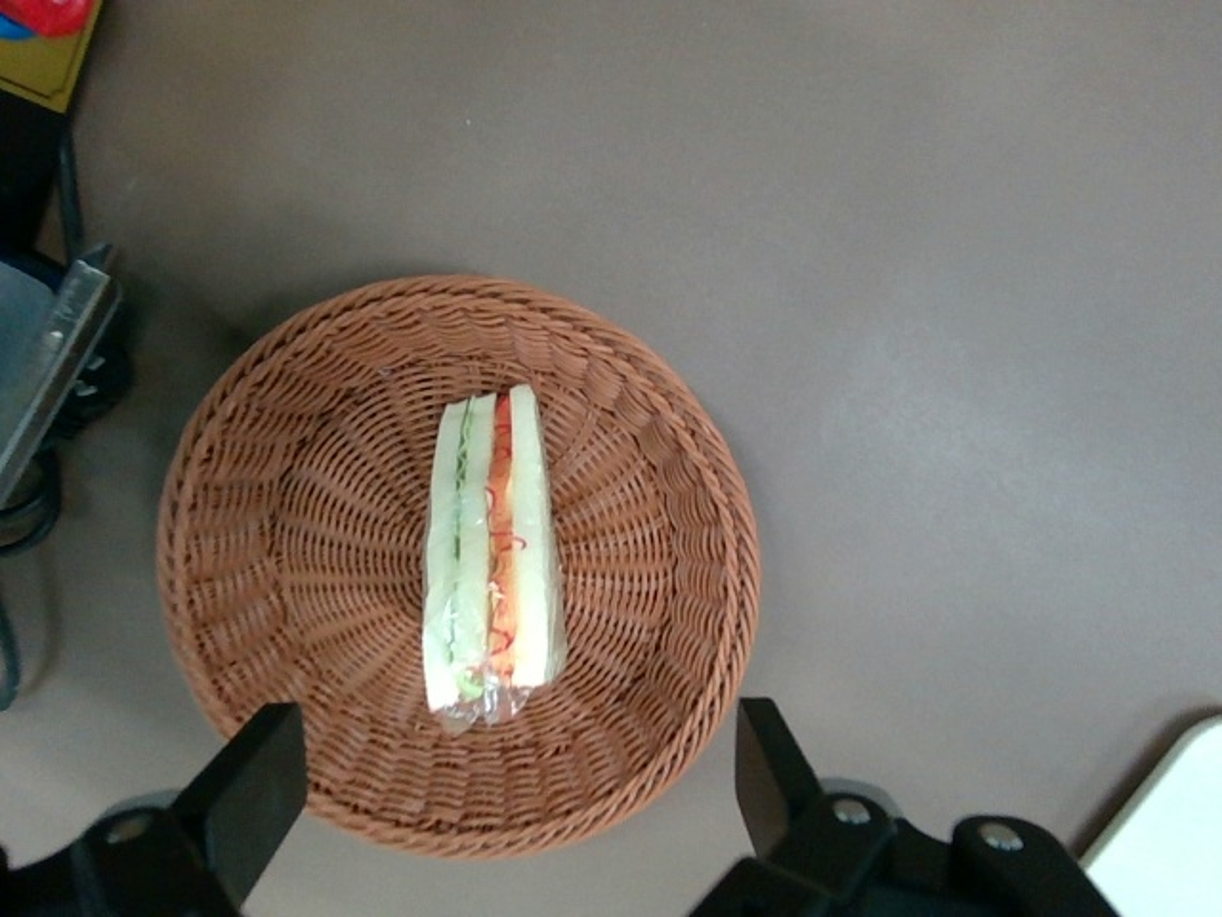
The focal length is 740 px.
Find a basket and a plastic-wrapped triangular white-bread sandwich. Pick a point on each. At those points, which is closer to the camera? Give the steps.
Basket: pixel (294, 501), depth ≈ 39.5 cm
Plastic-wrapped triangular white-bread sandwich: pixel (493, 616), depth ≈ 29.3 cm
Compare the depths: 29.3 < 39.5
Closer to the camera: plastic-wrapped triangular white-bread sandwich
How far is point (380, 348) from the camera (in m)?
0.361
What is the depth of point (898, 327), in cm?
38.3
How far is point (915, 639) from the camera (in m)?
0.412
